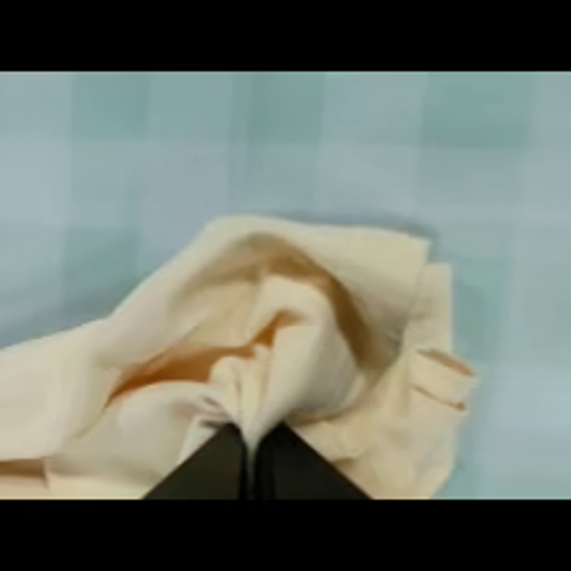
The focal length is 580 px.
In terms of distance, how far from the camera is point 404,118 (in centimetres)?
22.5

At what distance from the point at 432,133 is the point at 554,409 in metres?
0.112

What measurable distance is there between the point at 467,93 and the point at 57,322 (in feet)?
0.662

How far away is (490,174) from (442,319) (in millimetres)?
57

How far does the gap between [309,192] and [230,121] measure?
0.151ft

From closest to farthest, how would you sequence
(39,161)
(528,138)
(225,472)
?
(225,472)
(528,138)
(39,161)

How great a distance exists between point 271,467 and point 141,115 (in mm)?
174

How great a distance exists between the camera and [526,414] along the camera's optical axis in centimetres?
22.0

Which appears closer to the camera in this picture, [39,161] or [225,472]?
[225,472]

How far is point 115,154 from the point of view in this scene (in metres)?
0.265

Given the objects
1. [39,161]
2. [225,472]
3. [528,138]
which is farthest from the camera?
[39,161]

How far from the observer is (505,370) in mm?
221

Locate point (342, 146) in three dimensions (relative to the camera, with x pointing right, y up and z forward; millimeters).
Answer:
(38, 69, 233)

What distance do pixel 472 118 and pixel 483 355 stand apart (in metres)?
0.089

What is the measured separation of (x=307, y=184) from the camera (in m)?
0.239

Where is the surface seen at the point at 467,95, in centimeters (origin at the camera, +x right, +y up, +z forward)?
(8.2, 8.3, 21.8)

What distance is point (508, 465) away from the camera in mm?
223

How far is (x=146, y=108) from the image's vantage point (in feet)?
0.847

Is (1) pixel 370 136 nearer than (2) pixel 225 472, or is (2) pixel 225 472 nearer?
(2) pixel 225 472

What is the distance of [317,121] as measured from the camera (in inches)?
9.28

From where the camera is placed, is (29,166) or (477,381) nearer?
(477,381)

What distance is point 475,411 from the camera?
22.5 cm

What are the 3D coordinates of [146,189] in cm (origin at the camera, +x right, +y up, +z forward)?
(-4.5, 5.7, 26.1)
